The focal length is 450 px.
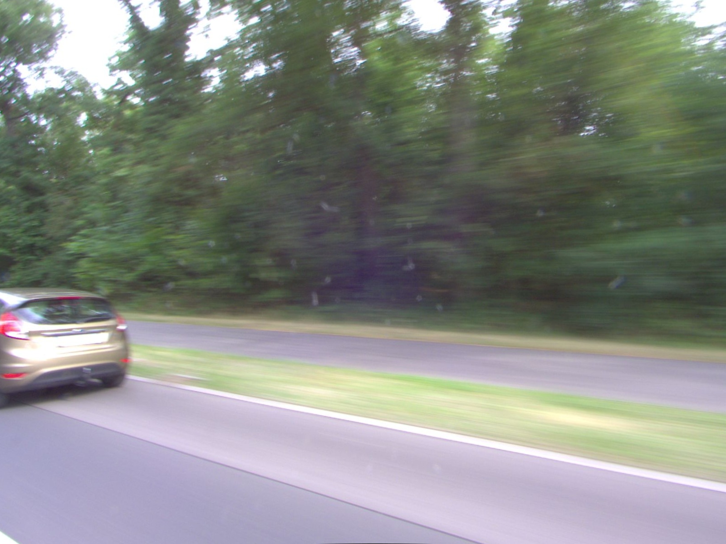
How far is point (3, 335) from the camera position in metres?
5.27

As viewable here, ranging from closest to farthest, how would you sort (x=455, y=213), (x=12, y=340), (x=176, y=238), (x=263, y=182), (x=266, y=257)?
1. (x=12, y=340)
2. (x=455, y=213)
3. (x=266, y=257)
4. (x=263, y=182)
5. (x=176, y=238)

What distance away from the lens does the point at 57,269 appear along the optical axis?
1002 inches

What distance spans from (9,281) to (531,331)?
29017 mm

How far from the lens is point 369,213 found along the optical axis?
60.2 feet

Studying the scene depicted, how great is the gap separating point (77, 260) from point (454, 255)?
21.6m

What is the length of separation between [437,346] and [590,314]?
3.41 metres

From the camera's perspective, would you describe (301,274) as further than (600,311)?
Yes

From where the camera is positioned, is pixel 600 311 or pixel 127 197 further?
pixel 127 197

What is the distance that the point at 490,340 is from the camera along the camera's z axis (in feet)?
32.0

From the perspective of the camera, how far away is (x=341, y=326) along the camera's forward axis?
1274cm

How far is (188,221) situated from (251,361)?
1306 centimetres

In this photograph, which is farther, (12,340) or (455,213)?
(455,213)

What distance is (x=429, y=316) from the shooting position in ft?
43.1

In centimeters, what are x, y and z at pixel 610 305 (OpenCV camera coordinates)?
(524, 69, 930)

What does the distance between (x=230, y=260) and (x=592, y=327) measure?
1148cm

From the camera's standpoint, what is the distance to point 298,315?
15.0m

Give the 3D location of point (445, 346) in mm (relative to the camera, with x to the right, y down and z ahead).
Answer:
(1766, 1521, 9421)

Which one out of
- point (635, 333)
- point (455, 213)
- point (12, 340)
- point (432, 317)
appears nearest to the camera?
point (12, 340)

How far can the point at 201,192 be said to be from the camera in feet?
77.4

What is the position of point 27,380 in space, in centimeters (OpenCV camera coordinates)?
(-373, 117, 503)

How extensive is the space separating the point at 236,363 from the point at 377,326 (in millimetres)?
5293

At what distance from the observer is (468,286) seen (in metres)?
13.6
